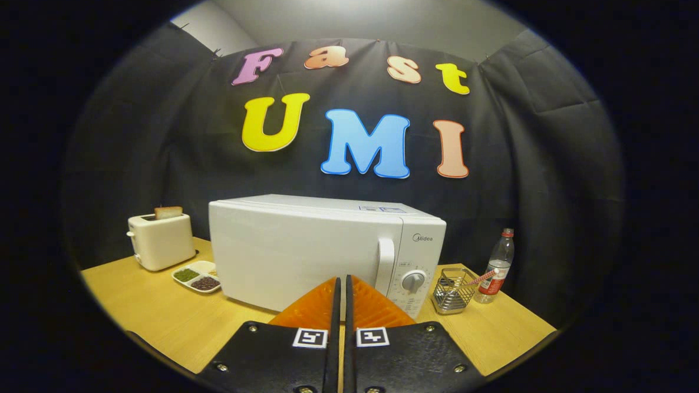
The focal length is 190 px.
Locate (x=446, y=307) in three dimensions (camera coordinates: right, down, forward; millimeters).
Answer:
(199, 256, 292)

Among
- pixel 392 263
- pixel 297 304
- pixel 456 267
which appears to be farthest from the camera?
pixel 456 267

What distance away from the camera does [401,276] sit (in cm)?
26.1

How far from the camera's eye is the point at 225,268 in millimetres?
272

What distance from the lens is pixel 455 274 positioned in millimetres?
372

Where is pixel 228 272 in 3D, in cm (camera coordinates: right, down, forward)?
(-21.8, 15.6, 27.3)

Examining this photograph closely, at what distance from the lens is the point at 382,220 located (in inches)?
10.22

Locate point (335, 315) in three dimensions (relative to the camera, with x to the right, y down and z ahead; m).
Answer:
(-0.007, 0.073, 0.085)

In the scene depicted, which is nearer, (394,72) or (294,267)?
(294,267)

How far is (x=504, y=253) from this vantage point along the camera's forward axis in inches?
11.97

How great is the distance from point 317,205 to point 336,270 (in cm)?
13.4

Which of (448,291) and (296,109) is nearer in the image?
(448,291)

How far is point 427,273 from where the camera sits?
0.261 meters

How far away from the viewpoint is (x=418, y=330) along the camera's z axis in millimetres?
61

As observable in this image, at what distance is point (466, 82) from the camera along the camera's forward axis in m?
0.751

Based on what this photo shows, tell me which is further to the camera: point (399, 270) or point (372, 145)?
point (372, 145)

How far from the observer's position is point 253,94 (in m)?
0.741

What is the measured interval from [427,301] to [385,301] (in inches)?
14.03

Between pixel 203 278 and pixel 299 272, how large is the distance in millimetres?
305

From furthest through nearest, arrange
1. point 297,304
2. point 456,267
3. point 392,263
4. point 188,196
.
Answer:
point 188,196, point 456,267, point 392,263, point 297,304

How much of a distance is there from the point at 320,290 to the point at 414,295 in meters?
0.225

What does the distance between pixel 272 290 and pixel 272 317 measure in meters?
0.076

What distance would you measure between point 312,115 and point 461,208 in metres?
0.751
